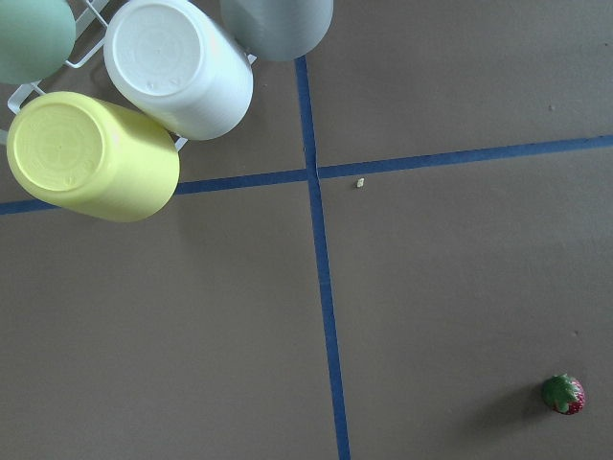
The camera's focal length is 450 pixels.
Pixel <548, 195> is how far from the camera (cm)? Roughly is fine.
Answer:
37 cm
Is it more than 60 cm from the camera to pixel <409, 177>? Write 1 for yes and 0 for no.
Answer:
0
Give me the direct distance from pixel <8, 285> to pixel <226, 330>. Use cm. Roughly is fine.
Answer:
19 cm
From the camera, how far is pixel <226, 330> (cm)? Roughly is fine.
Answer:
38 cm
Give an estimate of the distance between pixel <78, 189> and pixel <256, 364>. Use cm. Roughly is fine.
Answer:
22 cm
